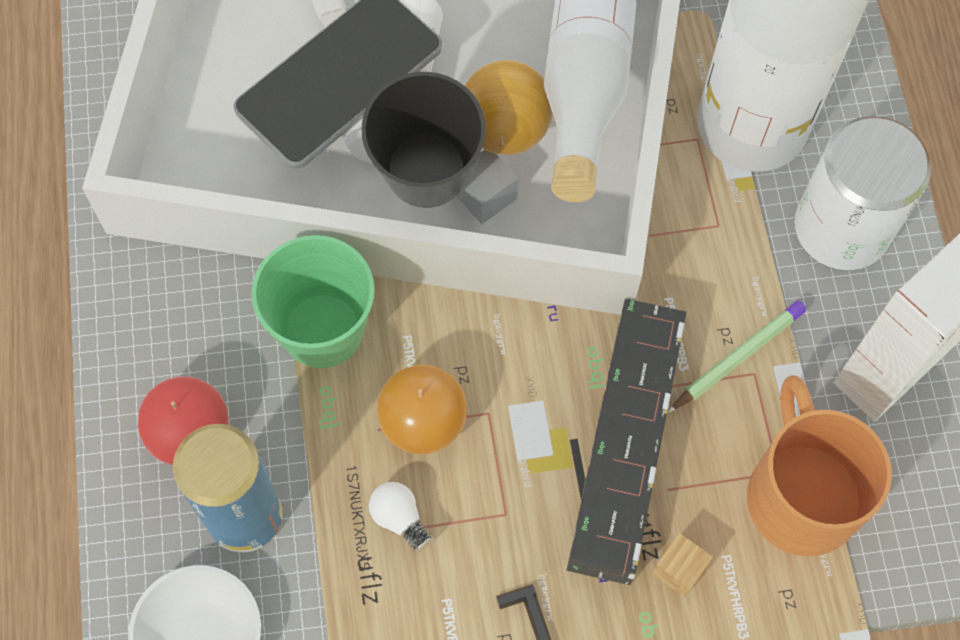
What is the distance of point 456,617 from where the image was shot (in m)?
1.00

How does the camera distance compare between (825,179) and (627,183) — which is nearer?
(825,179)

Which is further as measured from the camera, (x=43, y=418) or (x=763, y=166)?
(x=43, y=418)

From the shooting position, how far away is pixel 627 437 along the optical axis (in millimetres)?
1012

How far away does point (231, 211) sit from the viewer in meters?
1.03

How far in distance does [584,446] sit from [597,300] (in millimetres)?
107

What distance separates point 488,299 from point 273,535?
23.5cm

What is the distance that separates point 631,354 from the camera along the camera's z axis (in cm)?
103.5

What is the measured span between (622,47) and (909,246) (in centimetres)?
27.3

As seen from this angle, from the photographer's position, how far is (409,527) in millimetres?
1003

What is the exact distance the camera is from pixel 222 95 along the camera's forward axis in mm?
1151

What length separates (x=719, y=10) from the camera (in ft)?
3.91

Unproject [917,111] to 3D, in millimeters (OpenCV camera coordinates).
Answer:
(556, -265, 1862)

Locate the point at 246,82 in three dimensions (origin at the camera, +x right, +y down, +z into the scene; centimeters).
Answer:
(-18.4, -18.7, 115.5)

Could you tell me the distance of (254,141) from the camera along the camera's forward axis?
1.14 m

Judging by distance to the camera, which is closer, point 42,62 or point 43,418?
point 43,418

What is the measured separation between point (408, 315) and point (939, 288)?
14.99 inches
